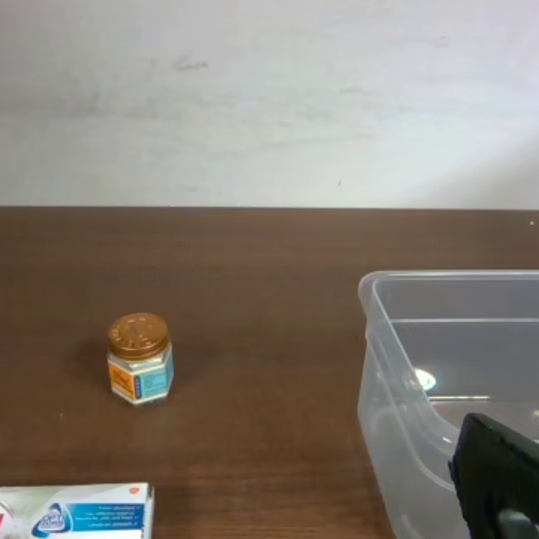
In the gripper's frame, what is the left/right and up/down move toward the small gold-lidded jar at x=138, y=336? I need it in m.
Left 0.058m, down 0.110m
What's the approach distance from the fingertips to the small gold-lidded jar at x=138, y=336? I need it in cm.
20.1cm
